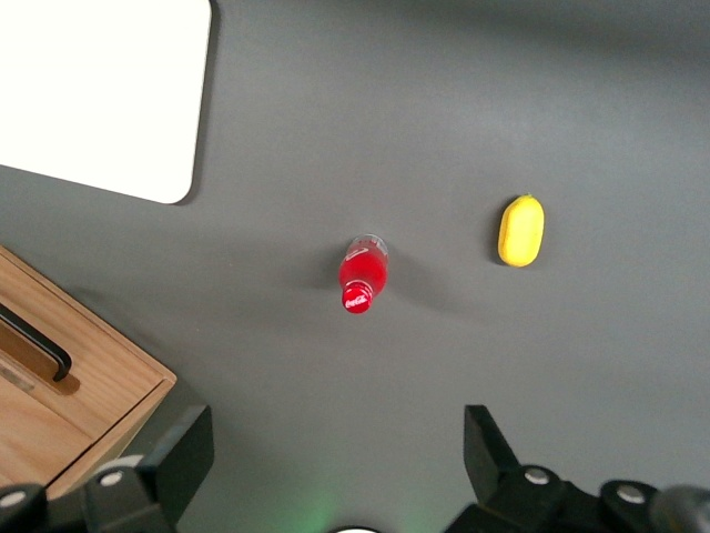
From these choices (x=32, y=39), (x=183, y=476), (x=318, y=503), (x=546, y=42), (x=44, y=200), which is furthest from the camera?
(x=318, y=503)

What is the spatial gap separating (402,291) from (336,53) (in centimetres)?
30.6

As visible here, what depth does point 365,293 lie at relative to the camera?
15.49 inches

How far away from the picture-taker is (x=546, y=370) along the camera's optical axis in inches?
23.26

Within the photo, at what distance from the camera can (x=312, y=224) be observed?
558 millimetres

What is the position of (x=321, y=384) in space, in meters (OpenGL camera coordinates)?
(-0.056, -0.170, -0.617)

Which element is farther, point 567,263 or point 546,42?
point 567,263

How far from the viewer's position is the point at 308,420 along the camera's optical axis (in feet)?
2.079

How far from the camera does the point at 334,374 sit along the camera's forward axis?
612 millimetres

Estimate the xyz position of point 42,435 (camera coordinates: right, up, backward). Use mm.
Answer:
(-330, -175, -440)

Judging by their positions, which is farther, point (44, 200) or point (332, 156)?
point (44, 200)

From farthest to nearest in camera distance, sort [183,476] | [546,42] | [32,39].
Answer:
[32,39] → [546,42] → [183,476]

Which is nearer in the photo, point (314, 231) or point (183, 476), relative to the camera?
point (183, 476)

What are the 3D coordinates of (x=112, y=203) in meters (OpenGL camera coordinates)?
(-0.331, 0.084, -0.568)

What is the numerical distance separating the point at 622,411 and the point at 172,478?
2.172 ft

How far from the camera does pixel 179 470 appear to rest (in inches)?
4.56

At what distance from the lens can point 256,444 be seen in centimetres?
65.0

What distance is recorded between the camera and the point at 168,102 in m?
0.528

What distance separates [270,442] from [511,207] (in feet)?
1.591

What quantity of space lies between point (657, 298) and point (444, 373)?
296 mm

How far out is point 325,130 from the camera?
0.527 metres

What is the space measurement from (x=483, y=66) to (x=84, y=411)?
2.010ft

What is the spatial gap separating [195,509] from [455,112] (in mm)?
717
